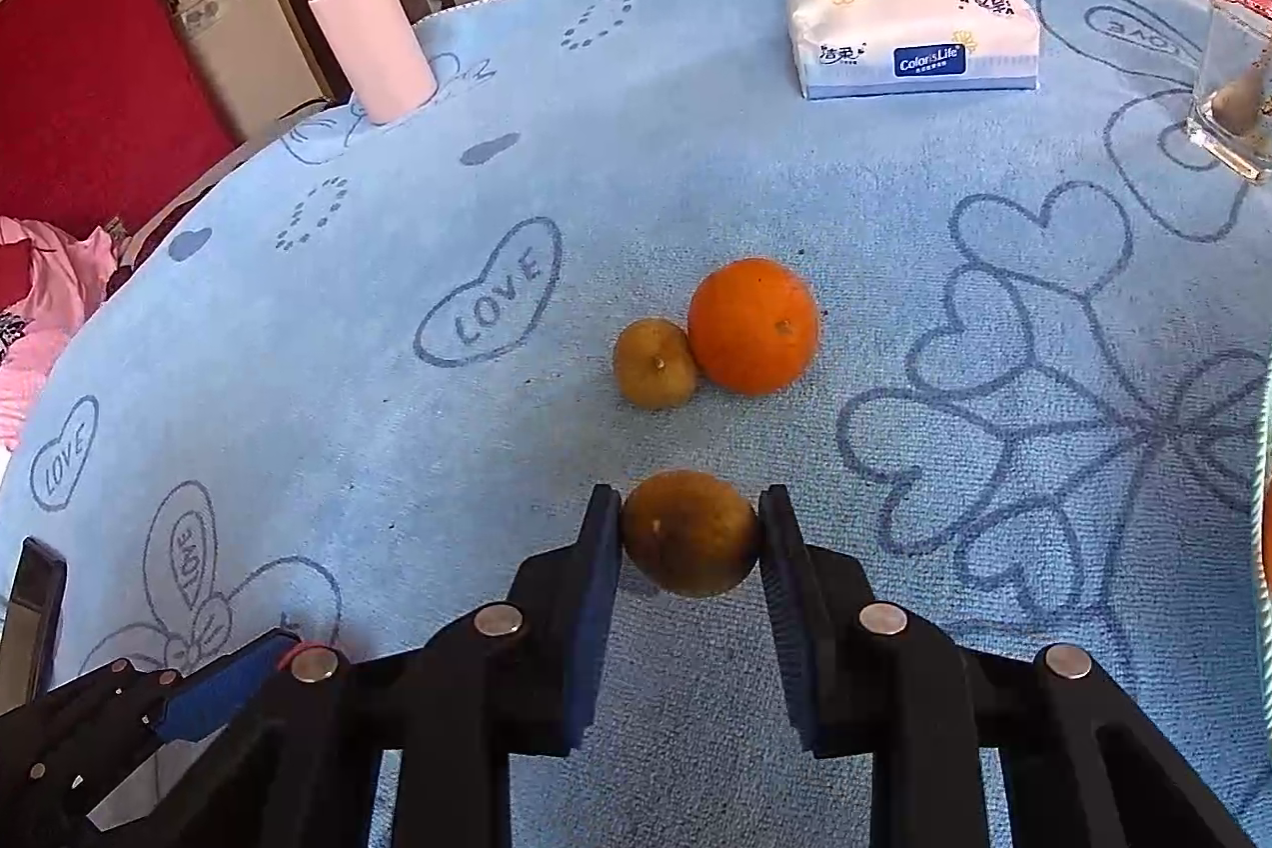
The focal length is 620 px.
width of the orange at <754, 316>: 3.8 cm
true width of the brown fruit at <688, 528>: 2.8 cm
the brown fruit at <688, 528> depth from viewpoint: 11.2 cm
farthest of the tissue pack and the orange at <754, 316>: the tissue pack
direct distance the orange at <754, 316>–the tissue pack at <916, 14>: 19.3 cm
